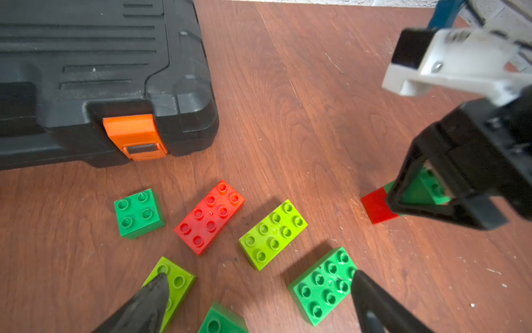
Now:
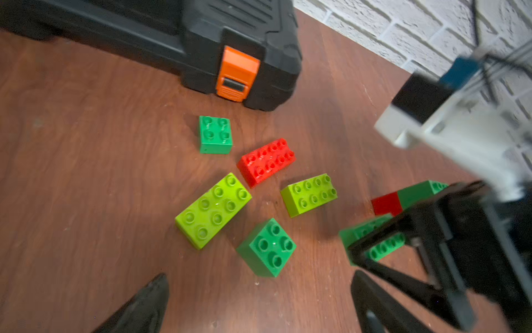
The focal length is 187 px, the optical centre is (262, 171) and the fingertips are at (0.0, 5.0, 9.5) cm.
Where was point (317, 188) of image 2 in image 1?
[276, 227]
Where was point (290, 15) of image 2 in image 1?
[183, 34]
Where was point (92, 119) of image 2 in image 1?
[2, 256]
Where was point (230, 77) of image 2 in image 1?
[132, 145]
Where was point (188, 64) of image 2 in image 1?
[75, 154]
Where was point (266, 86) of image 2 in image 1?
[177, 135]
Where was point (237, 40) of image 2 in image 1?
[112, 108]
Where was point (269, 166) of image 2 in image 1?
[211, 226]
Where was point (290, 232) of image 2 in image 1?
[259, 291]
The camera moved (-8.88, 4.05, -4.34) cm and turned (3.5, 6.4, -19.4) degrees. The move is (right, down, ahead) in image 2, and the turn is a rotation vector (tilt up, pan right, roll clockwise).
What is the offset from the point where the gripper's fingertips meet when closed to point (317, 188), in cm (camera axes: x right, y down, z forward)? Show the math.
Match in image 1: (276, 227)
Lens distortion: small
With the camera's turn undone = (276, 227) rotated by (-3.5, -6.4, 19.4) degrees = (234, 238)
Parallax in x = 234 - 317 = -83 px
Pixels from centre = 234 - 262 = -28 px
Depth = (focal length * move right - pixels from centre * move ahead) / parallax = (187 * (-8.88) - (-28) * (-4.34)) / (-83) = (-1660.56 - 121.52) / (-83) = -1782.08 / (-83) = 21.5 cm
Right of the camera = (x - centre x) * depth / focal length = (317 - 262) * 21.5 / 187 = 6.3 cm
Down from the camera = (y - centre y) * depth / focal length = (188 - 171) * 21.5 / 187 = 2.0 cm
From the fingertips = (right, down, depth) - fingertips = (6.3, 2.0, 21.5) - (0.0, 5.0, 9.5) = (6.3, -3.0, 12.0) cm
Would the fingertips close on that exact spot? no
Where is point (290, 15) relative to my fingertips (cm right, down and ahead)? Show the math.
Match in image 1: (183, 34)
Lens distortion: small
With the camera's turn undone = (183, 34) rotated by (-3.5, -6.4, 19.4) degrees = (211, 24)
Parallax in x = 211 - 290 = -79 px
Pixels from centre = 211 - 262 = -51 px
Depth = (focal length * move right - pixels from centre * move ahead) / parallax = (187 * (-8.88) - (-51) * (-4.34)) / (-79) = (-1660.56 - 221.34) / (-79) = -1881.9 / (-79) = 23.8 cm
Right of the camera ~ 3.6 cm
Down from the camera ~ -18.6 cm
From the fingertips = (right, down, depth) - fingertips = (3.6, -18.6, 23.8) - (0.0, 5.0, 9.5) = (3.6, -23.6, 14.3) cm
Would the fingertips close on that exact spot? no
